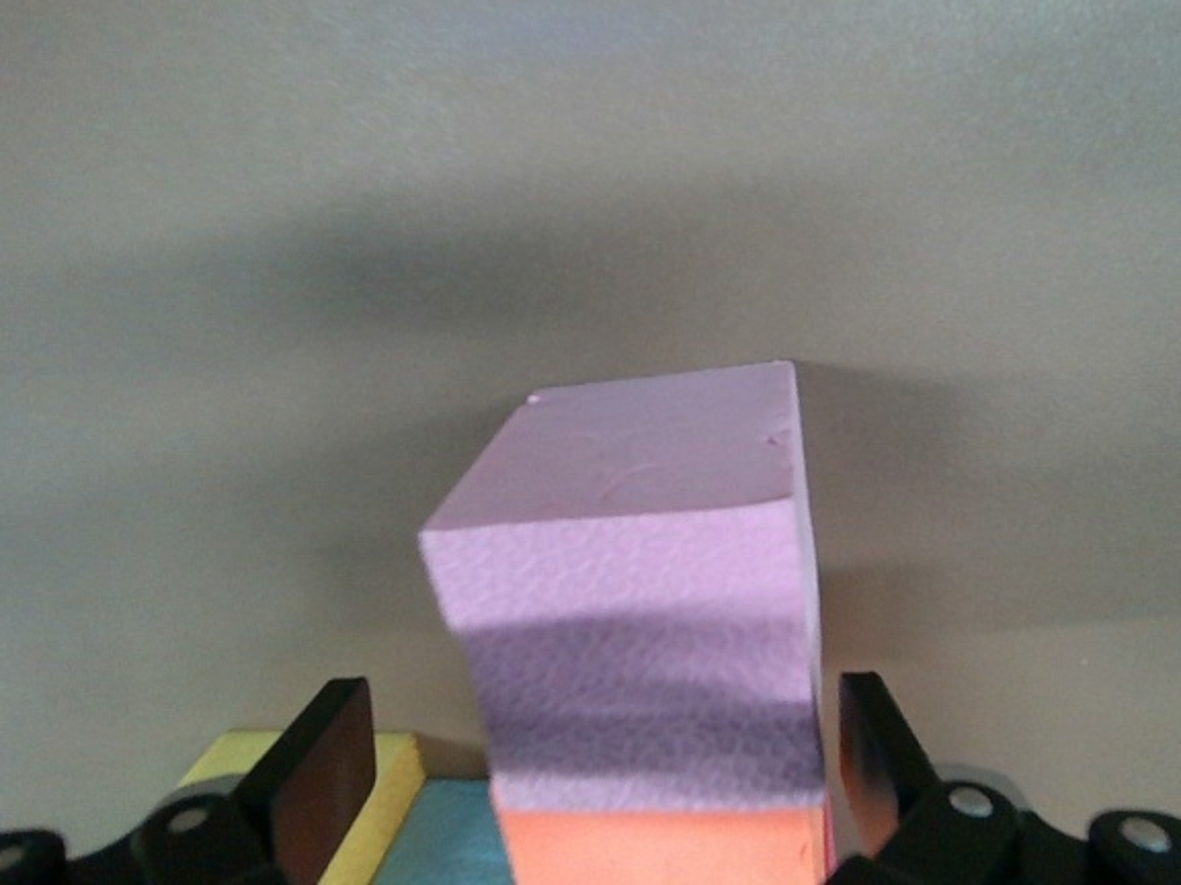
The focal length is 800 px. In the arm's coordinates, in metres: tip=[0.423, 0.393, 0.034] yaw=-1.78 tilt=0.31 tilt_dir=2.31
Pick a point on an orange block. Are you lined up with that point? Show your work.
Orange block: pixel (771, 845)
Spot straight below the gripper: (608, 685)
Error right in the picture ≈ 0.036 m
Error up in the picture ≈ -0.010 m
Picture right, in the arm's axes = (cos(yaw), sin(yaw)) = (cos(-1.78), sin(-1.78)) = (-0.208, -0.978)
Picture up, in the arm's axes = (-sin(yaw), cos(yaw)) = (0.978, -0.208)
Move = error right · picture right + error up · picture up = 0.036 · (-0.208, -0.978) + (-0.010) · (0.978, -0.208) = (-0.017, -0.033) m
Target = tip + move = (0.423, 0.393) + (-0.017, -0.033) = (0.406, 0.360) m
Distance to move = √((-0.017)² + (-0.033)²) = 0.037 m
Lined up (within 0.02 m)? 0.037 ≥ 0.02, so no
